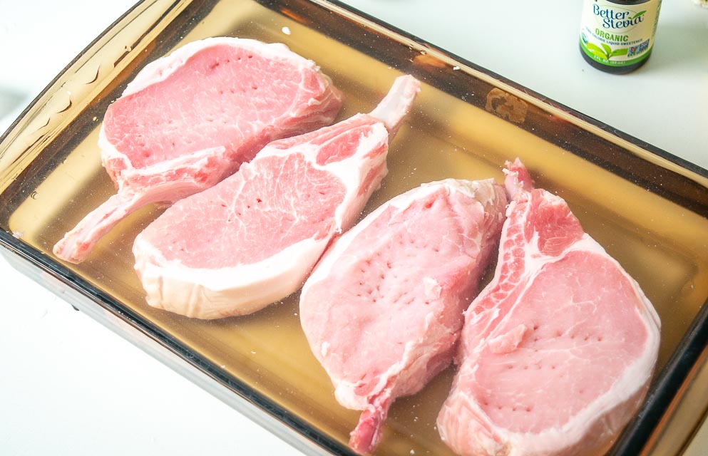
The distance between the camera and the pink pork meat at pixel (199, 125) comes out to 609 millimetres.
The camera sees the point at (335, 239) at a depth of 577 millimetres.
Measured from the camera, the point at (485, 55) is 674 millimetres away.
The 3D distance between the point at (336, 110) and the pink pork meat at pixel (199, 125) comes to 71 millimetres.
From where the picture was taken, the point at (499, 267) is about 559 millimetres away.
